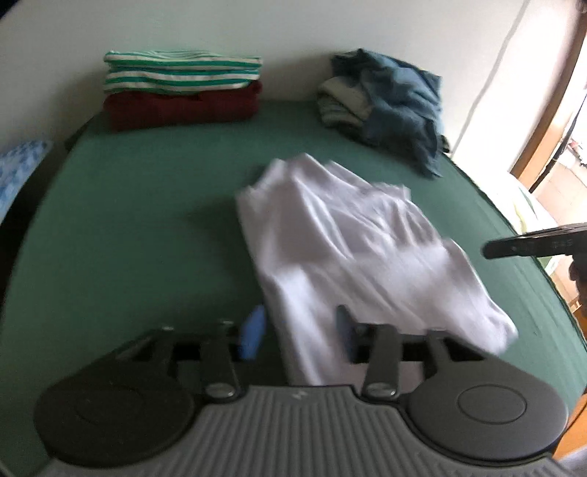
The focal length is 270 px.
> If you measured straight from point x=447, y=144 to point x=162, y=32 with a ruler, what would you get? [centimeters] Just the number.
65.9
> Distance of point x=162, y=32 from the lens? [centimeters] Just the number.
35.7
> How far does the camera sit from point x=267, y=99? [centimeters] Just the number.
55.4
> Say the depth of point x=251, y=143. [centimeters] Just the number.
40.4
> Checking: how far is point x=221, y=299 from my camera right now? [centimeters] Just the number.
22.2
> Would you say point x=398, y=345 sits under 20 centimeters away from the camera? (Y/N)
Y
